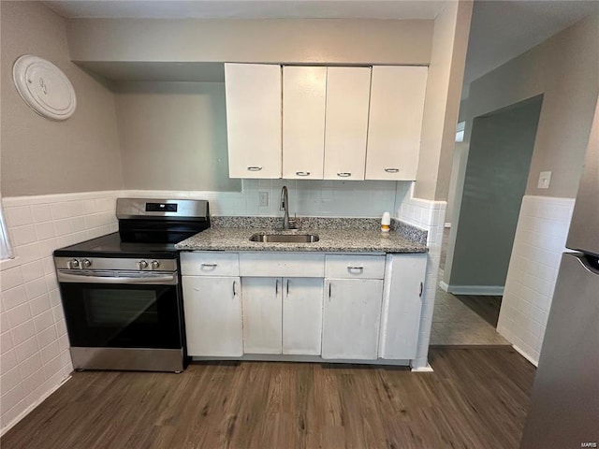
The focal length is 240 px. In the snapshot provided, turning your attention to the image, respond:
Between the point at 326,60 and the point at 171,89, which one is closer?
the point at 326,60

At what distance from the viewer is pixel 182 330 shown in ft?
5.41

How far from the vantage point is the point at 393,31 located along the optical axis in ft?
5.34

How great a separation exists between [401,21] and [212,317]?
238 cm

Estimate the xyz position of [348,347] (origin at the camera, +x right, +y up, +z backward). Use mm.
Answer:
(350, -877, -1721)

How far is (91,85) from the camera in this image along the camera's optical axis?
72.5 inches

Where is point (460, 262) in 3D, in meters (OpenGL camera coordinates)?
(1.94, -0.46, -2.91)

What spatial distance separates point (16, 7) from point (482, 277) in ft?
14.9

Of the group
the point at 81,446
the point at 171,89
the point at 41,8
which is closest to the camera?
the point at 81,446

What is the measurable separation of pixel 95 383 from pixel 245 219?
1.51 metres

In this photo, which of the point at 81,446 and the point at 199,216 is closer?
the point at 81,446

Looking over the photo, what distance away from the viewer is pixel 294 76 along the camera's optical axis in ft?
5.57

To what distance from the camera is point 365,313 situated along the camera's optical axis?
167 centimetres

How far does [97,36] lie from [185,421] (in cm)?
251

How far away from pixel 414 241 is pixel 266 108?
1.42 meters

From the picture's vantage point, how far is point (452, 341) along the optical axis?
2.11 metres

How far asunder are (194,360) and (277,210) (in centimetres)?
134

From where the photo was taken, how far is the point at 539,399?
3.13ft

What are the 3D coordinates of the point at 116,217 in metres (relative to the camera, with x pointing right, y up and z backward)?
(-1.56, 0.06, -2.05)

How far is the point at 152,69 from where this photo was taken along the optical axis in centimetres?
180

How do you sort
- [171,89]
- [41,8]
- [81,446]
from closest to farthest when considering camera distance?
[81,446], [41,8], [171,89]

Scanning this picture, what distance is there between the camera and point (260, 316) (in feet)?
5.57

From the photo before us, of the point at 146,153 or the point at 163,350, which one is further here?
the point at 146,153
